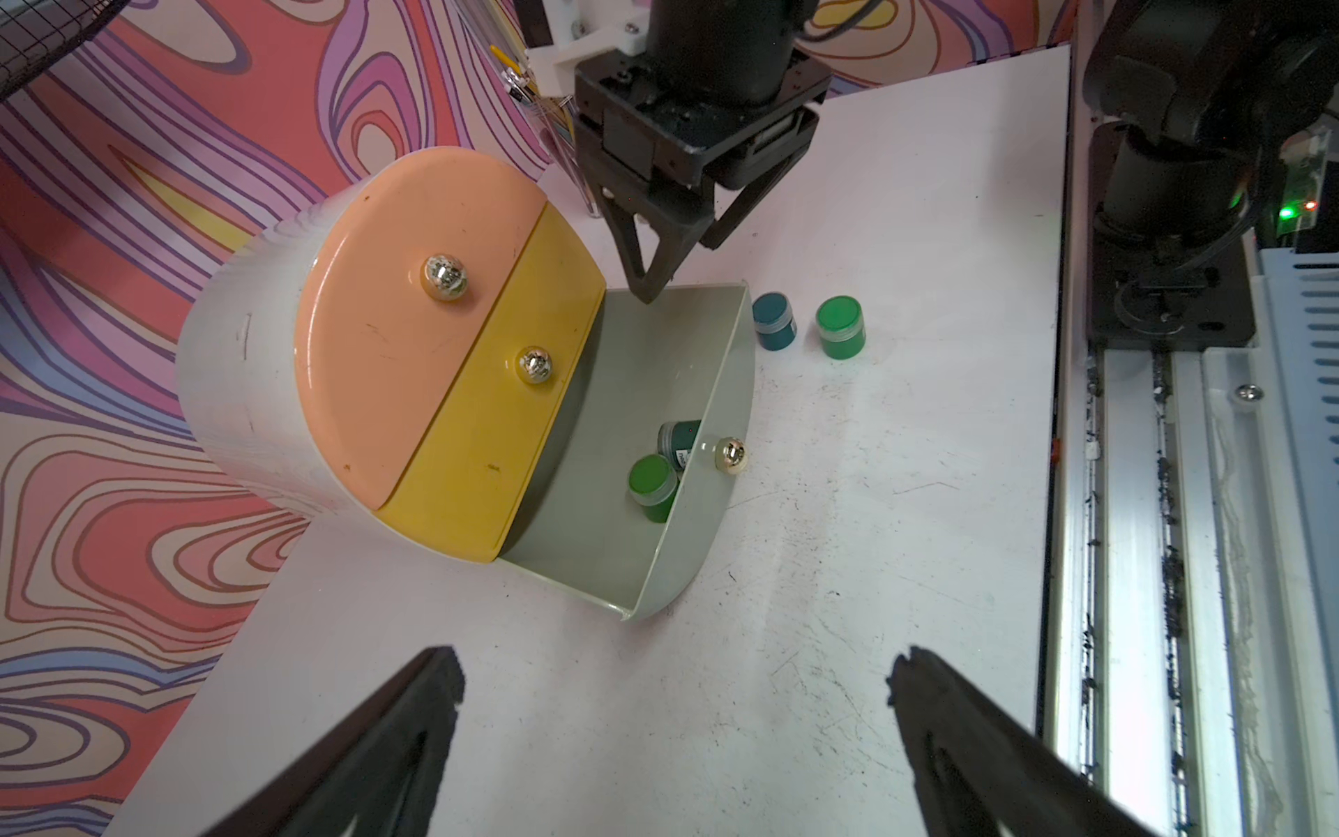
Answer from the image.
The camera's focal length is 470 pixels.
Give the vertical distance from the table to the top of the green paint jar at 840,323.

0.029 m

